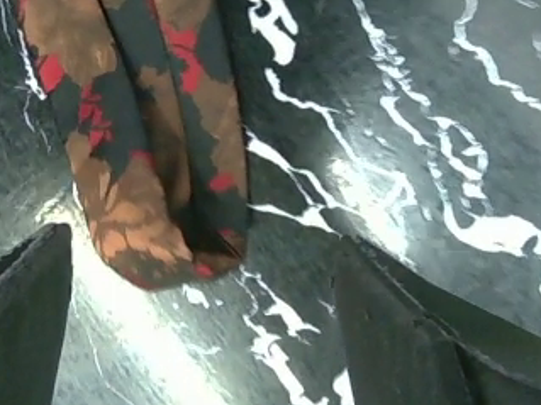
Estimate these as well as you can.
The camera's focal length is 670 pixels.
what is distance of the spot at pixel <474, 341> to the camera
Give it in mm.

89 millimetres

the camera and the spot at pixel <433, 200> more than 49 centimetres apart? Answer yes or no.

no

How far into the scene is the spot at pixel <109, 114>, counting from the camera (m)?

0.231 metres

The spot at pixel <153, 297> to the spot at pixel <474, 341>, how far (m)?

0.195 metres

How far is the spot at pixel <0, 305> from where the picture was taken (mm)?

99 millimetres

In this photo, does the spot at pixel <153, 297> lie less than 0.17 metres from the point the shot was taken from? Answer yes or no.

no

